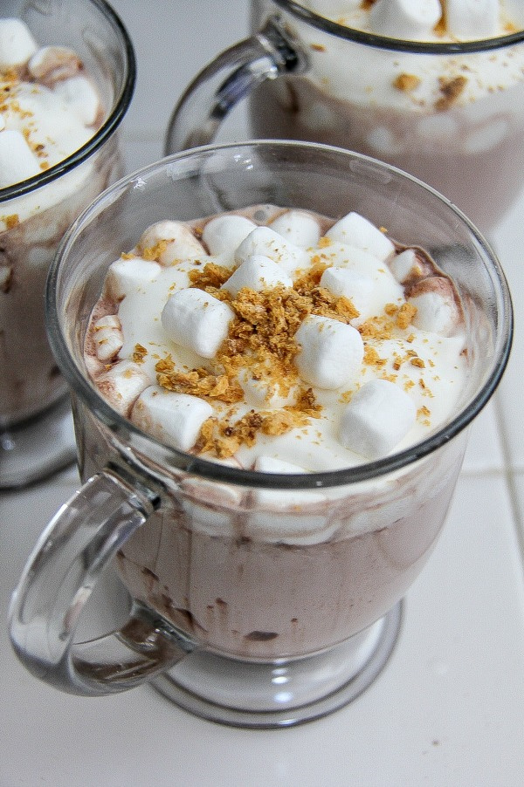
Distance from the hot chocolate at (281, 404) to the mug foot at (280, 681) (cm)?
Approximately 9 centimetres
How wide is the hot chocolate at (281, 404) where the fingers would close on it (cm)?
Approximately 8 centimetres
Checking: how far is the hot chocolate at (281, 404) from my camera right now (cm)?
Approximately 32 centimetres
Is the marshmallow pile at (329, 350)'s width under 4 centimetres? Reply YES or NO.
NO
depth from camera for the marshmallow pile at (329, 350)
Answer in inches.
Approximately 13 inches
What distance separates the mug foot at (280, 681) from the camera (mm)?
Approximately 377 millimetres
